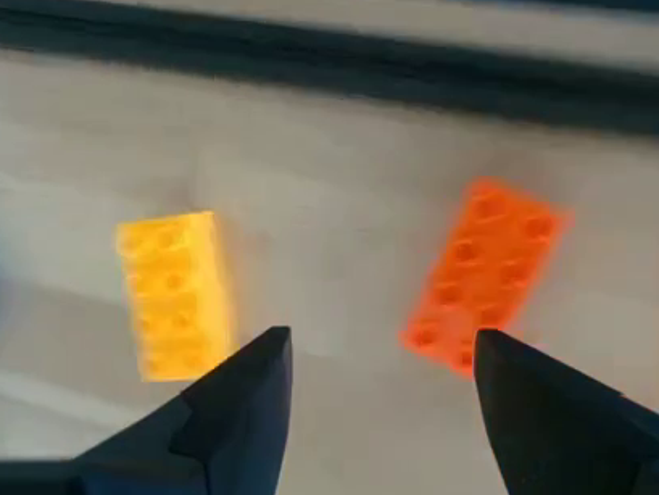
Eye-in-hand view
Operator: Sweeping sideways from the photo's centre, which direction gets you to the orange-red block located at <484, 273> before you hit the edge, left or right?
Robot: Right
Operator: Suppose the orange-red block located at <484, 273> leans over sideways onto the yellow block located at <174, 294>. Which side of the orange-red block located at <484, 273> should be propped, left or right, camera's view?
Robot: Left
